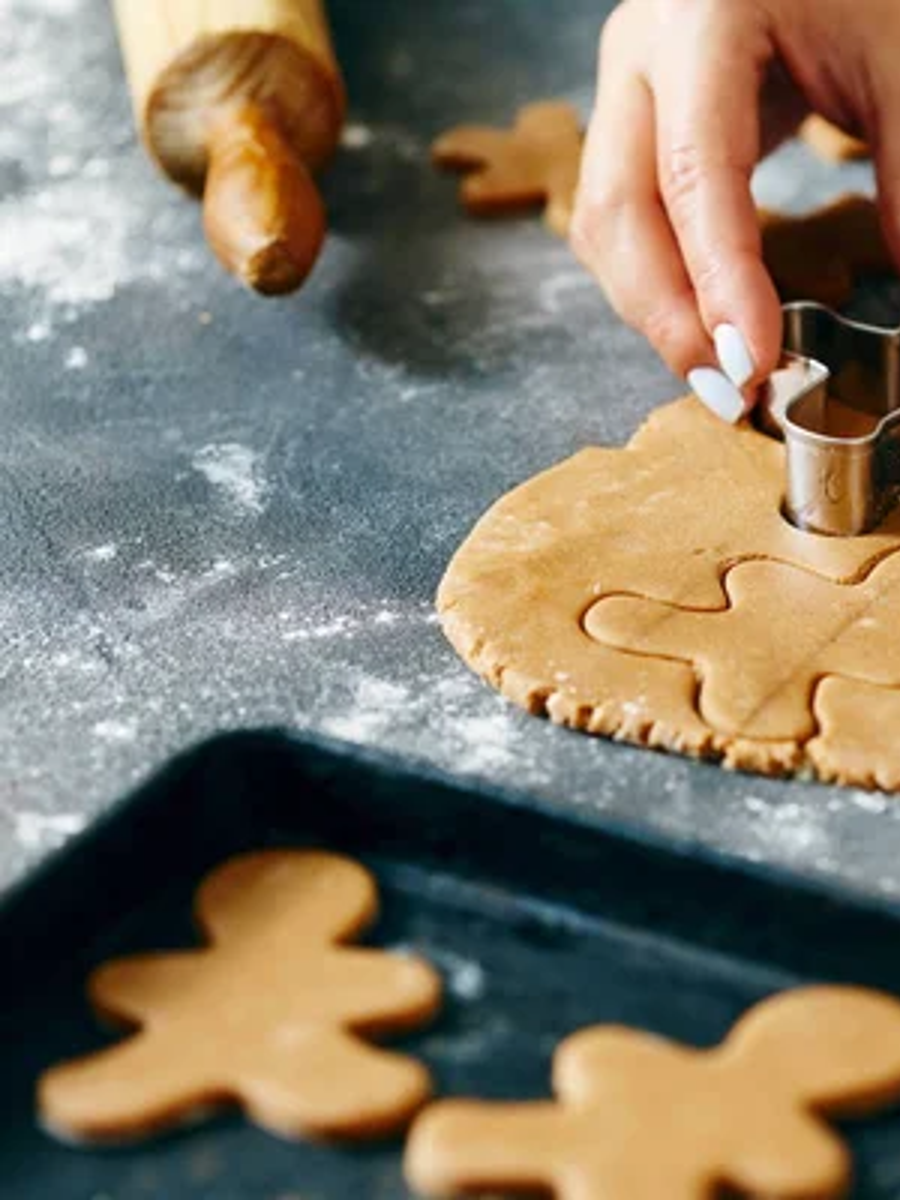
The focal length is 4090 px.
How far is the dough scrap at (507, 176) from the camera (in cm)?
100.7
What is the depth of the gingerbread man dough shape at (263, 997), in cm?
72.1
